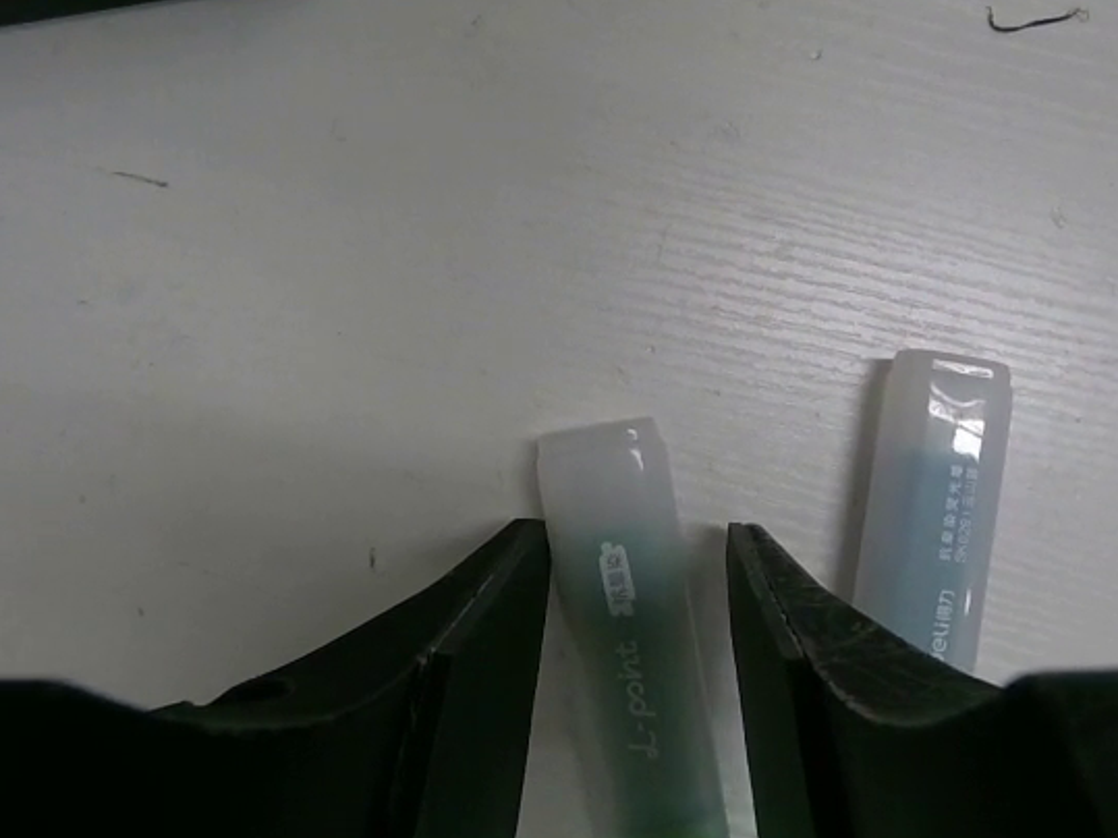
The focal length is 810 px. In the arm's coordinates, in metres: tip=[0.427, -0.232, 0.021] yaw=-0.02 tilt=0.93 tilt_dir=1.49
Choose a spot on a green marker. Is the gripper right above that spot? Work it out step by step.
Green marker: at (604, 478)
Spot straight below the gripper: (635, 537)
Gap right in the image ≈ -0.005 m
Gap up in the image ≈ 0.011 m
Image right, in the arm's axes = (cos(yaw), sin(yaw)) = (cos(-0.02), sin(-0.02)) = (1.000, -0.020)
Image up, in the arm's axes = (-sin(yaw), cos(yaw)) = (0.020, 1.000)
Move = gap right × image right + gap up × image up = -0.005 × (1.000, -0.020) + 0.011 × (0.020, 1.000) = (-0.005, 0.011) m
Goal = tip + move = (0.427, -0.232) + (-0.005, 0.011) = (0.422, -0.221) m
Length of the move = √((-0.005)² + 0.011²) = 0.012 m
Lined up (within 0.02 m)? 0.012 < 0.02, so yes
